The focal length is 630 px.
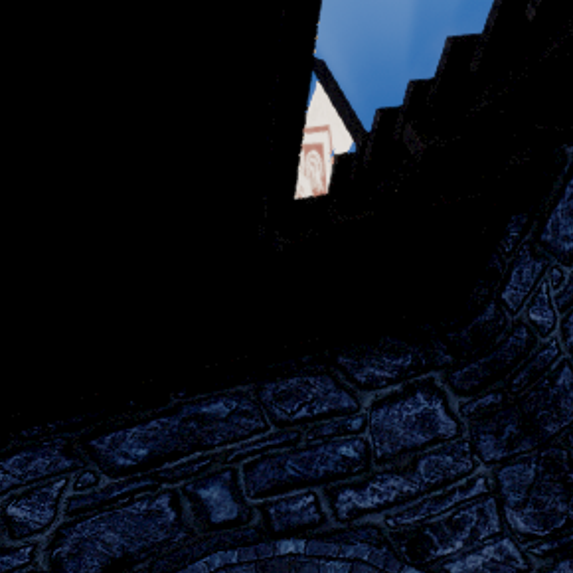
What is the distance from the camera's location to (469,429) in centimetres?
521

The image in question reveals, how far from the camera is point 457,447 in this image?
5089mm

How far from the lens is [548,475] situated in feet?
16.1

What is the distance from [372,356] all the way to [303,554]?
1.93 meters

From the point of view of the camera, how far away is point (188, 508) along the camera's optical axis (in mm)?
4591

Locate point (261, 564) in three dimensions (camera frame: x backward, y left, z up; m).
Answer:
(-4.27, 0.18, -1.96)

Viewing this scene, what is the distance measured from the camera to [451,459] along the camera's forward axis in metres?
5.01

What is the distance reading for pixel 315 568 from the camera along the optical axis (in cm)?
427

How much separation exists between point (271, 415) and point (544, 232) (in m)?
2.61

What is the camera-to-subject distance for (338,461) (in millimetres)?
4926

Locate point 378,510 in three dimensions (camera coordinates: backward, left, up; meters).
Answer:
(-4.68, -0.71, -1.75)

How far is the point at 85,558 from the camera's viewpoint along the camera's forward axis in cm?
432

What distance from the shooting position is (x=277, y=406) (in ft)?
17.1

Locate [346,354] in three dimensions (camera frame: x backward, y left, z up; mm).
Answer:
(-5599, -549, -626)

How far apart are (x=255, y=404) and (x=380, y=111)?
2624 mm

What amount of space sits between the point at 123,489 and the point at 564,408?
3.51 meters
